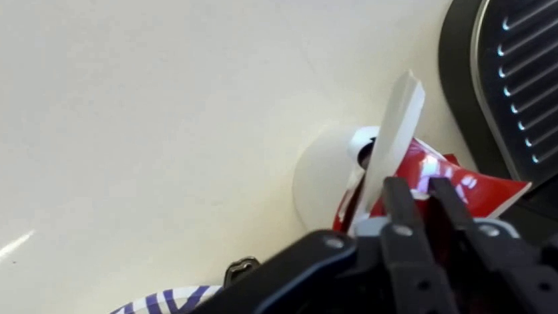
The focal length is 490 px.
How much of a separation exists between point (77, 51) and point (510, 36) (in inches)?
8.67

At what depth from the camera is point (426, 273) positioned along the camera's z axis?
0.324 ft

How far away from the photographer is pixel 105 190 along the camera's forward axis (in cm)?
26.5

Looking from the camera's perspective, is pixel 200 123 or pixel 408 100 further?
pixel 200 123

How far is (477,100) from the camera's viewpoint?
25.6 cm

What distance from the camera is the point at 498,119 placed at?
10.07 inches

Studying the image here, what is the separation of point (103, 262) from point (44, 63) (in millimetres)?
105

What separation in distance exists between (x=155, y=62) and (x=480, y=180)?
0.17 meters

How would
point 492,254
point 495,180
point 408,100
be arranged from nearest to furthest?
point 492,254 → point 408,100 → point 495,180

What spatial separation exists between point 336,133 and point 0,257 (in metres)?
0.18

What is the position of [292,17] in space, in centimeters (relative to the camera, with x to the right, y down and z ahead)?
(0.7, -7.5, 26.6)

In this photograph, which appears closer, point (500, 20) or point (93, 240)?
point (500, 20)

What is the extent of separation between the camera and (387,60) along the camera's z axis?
0.916 ft

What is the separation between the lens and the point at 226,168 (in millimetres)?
274

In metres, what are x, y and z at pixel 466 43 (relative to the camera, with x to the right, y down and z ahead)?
(0.100, -0.061, 0.254)

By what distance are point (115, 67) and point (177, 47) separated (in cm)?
3.2

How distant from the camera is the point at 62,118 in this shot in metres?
0.26

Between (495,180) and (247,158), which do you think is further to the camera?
(247,158)

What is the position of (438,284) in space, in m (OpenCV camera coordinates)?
(0.032, 0.025, 0.095)

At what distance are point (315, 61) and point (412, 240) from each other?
6.71 inches

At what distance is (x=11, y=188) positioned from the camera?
257mm

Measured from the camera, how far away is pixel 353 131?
0.840 feet

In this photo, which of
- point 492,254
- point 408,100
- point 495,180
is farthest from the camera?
point 495,180
